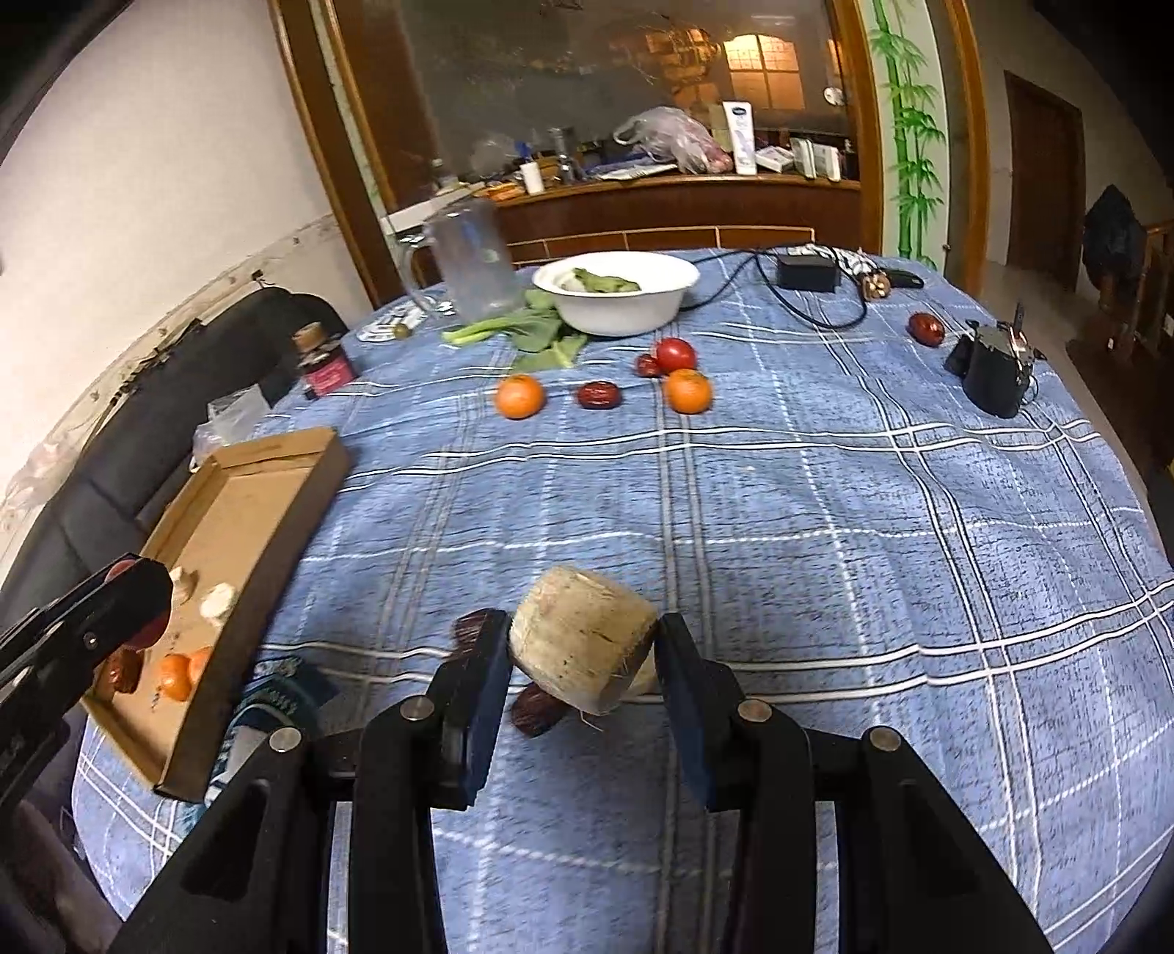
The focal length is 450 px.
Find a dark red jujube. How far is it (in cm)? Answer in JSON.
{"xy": [536, 716], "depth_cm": 16.7}
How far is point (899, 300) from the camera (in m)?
0.371
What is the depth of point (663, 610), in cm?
19.7
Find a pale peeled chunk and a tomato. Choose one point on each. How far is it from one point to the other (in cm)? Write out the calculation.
Pale peeled chunk: at (583, 646), depth ≈ 9.9 cm
Tomato: at (675, 354), depth ≈ 31.8 cm
Gap across the image ≈ 16.1 cm
Depth gap = 31.8 - 9.9 = 21.9 cm
Total distance = sqrt(gap across the image^2 + depth gap^2) = sqrt(16.1^2 + 21.9^2) = 27.2 cm
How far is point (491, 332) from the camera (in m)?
0.450
